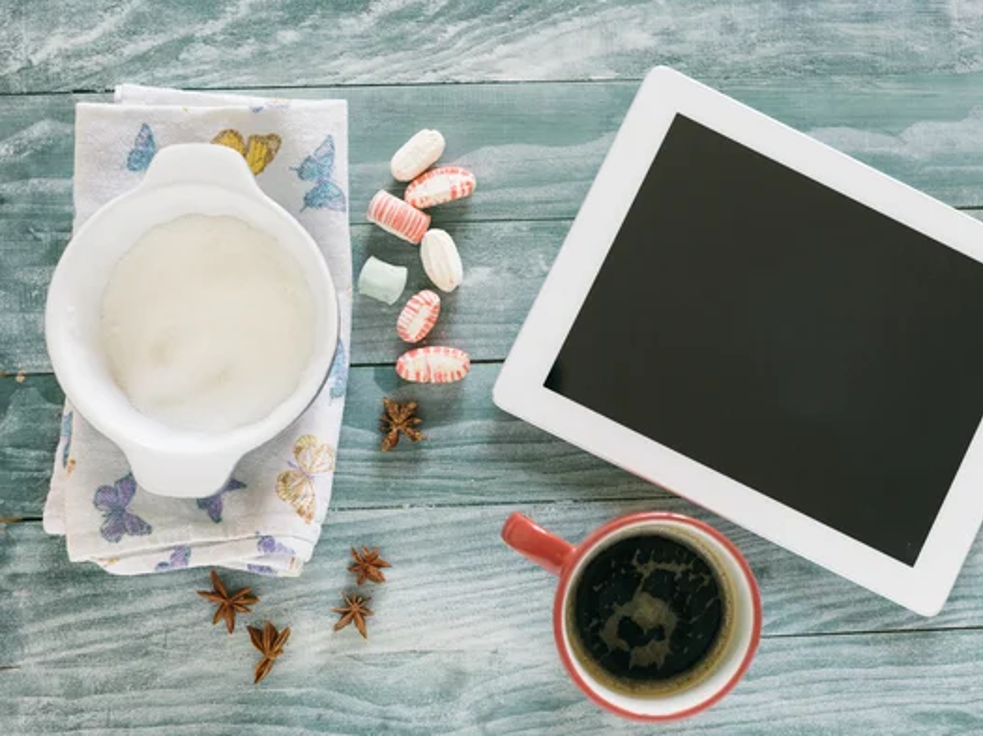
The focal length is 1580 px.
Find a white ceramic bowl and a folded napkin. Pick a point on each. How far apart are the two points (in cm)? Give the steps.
White ceramic bowl: pixel (92, 272), depth ≈ 72.1 cm
Folded napkin: pixel (287, 461), depth ≈ 77.1 cm
Gap across the image ≈ 12.0 cm
Depth gap = 77.1 - 72.1 = 5.0 cm
Distance = sqrt(gap across the image^2 + depth gap^2) = sqrt(12.0^2 + 5.0^2) = 13.0 cm
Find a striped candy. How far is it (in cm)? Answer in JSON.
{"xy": [433, 364], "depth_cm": 78.8}
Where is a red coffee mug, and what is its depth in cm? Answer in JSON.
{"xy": [611, 534], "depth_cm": 72.2}
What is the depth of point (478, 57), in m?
0.817
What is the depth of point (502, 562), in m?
0.806
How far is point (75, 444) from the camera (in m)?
0.764
